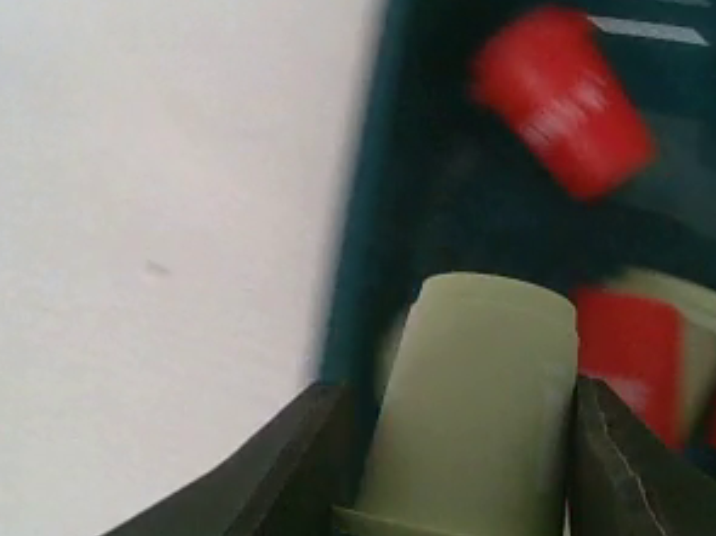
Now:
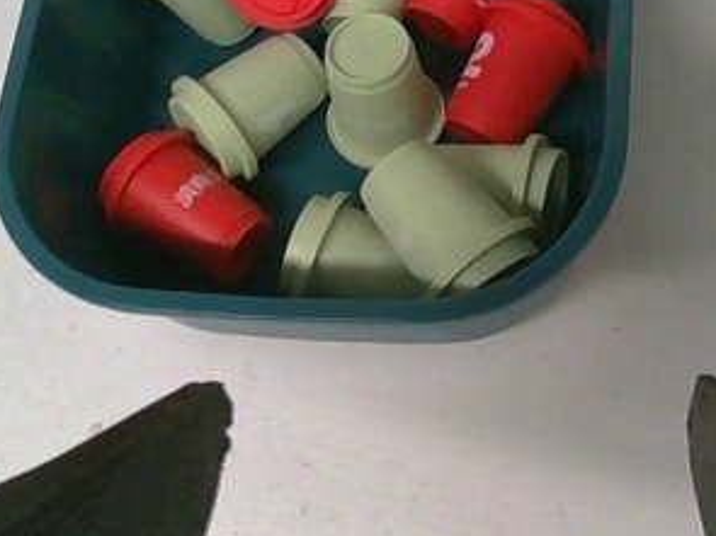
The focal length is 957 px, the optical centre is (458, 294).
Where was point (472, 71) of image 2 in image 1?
out of view
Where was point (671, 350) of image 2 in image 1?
out of view
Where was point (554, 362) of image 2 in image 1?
out of view
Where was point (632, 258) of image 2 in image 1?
out of view
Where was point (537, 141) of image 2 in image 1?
out of view
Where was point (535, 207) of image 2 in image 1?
out of view
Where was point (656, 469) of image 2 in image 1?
out of view
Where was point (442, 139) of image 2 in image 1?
out of view
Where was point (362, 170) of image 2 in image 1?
out of view
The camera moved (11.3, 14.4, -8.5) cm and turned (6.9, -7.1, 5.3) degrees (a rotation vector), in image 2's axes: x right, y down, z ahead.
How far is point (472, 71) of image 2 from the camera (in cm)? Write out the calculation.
Same point in image 1: out of view, so can't triangulate
Estimated depth ≈ 27.8 cm
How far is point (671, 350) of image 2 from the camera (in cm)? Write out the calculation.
Same point in image 1: out of view, so can't triangulate
Estimated depth ≈ 27.5 cm
